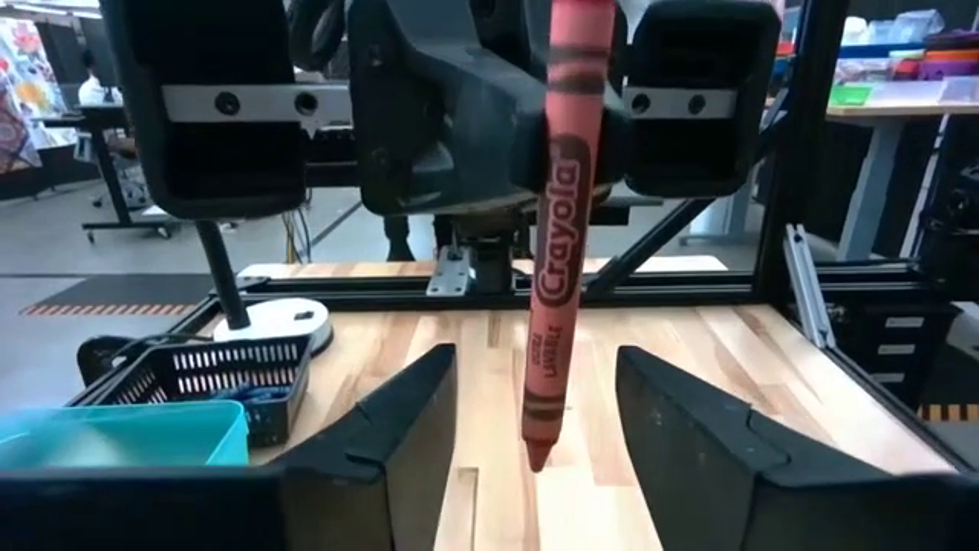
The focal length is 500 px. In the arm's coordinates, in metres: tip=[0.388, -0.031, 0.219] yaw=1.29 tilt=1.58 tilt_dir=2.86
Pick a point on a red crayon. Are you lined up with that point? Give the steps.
Red crayon: pixel (554, 230)
Spot straight below the gripper: (539, 366)
Error right in the image ~ 0.000 m
Error up in the image ~ -0.020 m (measured in the arm's xy plane; from this camera angle, the point appears above the landing spot)
Image right, in the arm's axes = (cos(yaw), sin(yaw)) = (cos(1.29), sin(1.29)) = (0.277, 0.961)
Image up, in the arm's axes = (-sin(yaw), cos(yaw)) = (-0.961, 0.277)
Move = error right * image right + error up * image up = 0.000 * (0.277, 0.961) + (-0.020) * (-0.961, 0.277) = (0.019, -0.006) m
Target = tip + move = (0.388, -0.031) + (0.019, -0.006) = (0.407, -0.037) m
Distance to move = sqrt(0.019**2 + (-0.006)**2) = 0.01992 m
Lined up (within 0.02 m)? 0.01992 < 0.02, so yes
